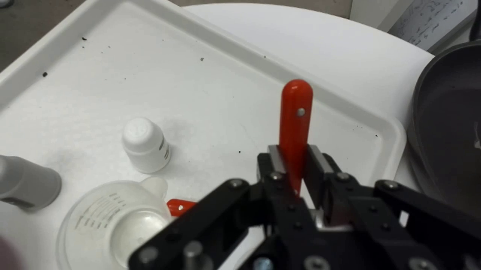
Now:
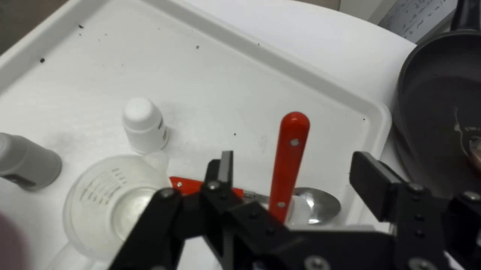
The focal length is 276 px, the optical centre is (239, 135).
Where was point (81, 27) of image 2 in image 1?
[84, 39]
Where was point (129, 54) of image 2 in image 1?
[132, 67]
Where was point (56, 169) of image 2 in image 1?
[55, 189]
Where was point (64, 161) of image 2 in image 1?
[63, 179]
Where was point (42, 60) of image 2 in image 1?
[44, 74]
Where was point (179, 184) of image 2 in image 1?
[180, 207]
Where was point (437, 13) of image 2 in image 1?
[453, 16]
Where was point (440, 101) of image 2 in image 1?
[459, 116]
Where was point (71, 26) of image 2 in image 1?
[74, 39]
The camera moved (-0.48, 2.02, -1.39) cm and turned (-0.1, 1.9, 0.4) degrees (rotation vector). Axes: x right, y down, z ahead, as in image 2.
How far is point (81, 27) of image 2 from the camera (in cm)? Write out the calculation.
Same point in image 1: (84, 39)
Lens distortion: small
Without the rotation = (84, 39) rotated by (0.1, -1.9, -0.4) degrees = (71, 38)
Disparity in y = 38 - 27 = 11 px
Pixels from centre = 38 - 135 = -97 px
Depth = (focal length · move down - pixels from centre · move ahead) / disparity = (276 · 2.02 - (-97) · (-1.39)) / 11 = (557.52 - 134.83) / 11 = 422.69 / 11 = 38.4 cm
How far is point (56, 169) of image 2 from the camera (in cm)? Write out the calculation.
Same point in image 1: (55, 189)
Lens distortion: small
Without the rotation = (55, 189) rotated by (0.1, -1.9, -0.4) degrees = (42, 191)
Disparity in y = 191 - 169 = 22 px
Pixels from centre = 191 - 135 = 56 px
Depth = (focal length · move down - pixels from centre · move ahead) / disparity = (276 · 2.02 - 56 · (-1.39)) / 22 = (557.52 - (-77.84)) / 22 = 635.36 / 22 = 28.9 cm
